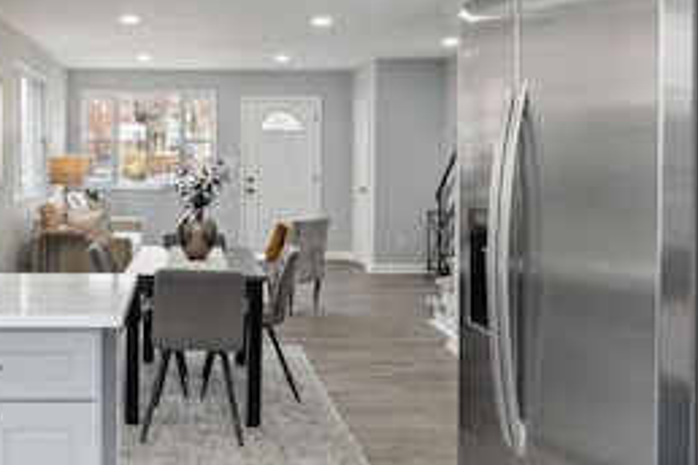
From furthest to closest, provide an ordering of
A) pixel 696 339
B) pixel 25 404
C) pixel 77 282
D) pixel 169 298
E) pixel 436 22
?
1. pixel 436 22
2. pixel 169 298
3. pixel 77 282
4. pixel 25 404
5. pixel 696 339

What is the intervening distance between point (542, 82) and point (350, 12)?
5.07m

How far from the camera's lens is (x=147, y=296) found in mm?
4208

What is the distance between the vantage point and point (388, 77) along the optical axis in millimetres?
10053

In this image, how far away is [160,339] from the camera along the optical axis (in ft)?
12.6

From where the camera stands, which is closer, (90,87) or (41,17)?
(41,17)

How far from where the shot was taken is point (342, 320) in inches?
281

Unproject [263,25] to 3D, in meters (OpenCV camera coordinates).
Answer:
(-0.81, -1.92, 7.33)

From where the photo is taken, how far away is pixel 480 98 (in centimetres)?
238

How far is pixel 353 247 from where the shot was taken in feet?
37.1

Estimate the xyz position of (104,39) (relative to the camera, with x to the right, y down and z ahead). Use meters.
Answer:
(-2.50, -1.99, 7.80)

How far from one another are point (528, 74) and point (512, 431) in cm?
88

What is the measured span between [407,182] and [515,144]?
27.0ft

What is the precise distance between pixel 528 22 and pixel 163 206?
9.03 m

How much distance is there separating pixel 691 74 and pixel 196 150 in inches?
376

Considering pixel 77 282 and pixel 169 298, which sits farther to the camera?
pixel 169 298

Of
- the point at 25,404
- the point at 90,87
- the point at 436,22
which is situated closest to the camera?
the point at 25,404

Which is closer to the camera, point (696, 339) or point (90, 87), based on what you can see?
point (696, 339)

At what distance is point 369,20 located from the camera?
23.7 feet

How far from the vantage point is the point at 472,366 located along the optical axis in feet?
8.30

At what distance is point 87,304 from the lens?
2206 millimetres

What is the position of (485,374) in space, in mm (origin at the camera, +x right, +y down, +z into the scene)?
(355, 390, 2418)

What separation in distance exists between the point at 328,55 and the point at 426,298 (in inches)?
121
